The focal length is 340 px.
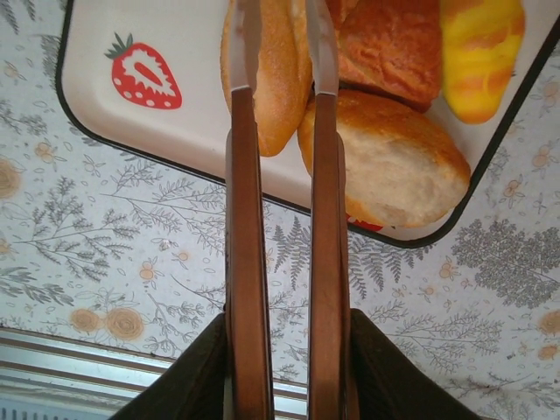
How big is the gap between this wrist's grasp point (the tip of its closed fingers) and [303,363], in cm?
30.5

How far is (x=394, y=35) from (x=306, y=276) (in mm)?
218

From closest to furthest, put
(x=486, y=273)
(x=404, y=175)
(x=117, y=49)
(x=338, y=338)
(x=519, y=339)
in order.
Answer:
(x=338, y=338)
(x=404, y=175)
(x=117, y=49)
(x=486, y=273)
(x=519, y=339)

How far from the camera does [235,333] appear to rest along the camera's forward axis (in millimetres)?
74

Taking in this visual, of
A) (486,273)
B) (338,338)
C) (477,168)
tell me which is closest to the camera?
(338,338)

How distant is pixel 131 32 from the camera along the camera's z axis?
0.26 meters

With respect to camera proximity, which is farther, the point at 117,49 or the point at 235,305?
the point at 117,49

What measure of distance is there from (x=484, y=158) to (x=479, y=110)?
0.04 metres

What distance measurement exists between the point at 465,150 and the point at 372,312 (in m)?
0.18

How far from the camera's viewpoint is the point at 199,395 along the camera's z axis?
0.06 meters

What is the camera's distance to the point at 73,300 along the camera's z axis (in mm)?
341

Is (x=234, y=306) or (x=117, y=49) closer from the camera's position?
(x=234, y=306)

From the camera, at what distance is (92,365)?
0.36 meters

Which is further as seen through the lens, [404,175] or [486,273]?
[486,273]

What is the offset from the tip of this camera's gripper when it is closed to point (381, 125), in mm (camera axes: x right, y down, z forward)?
(67, -93, 139)

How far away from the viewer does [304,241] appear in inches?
12.84

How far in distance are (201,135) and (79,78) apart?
0.10 m

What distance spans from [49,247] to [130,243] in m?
0.08

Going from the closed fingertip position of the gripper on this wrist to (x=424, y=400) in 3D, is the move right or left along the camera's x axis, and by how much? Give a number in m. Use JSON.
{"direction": "right", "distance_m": 0.020}

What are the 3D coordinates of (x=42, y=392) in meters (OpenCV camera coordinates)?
(-0.262, 0.197, 0.371)

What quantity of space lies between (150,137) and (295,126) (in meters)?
0.13

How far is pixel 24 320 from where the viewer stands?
13.70 inches

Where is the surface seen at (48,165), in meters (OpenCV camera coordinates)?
(-0.206, -0.042, 0.299)

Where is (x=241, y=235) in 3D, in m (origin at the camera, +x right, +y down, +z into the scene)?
(-0.009, 0.005, 0.080)

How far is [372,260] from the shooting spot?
1.093ft

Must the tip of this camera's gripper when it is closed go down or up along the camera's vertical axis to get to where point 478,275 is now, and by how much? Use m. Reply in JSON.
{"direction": "down", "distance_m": 0.030}

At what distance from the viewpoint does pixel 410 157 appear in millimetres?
233
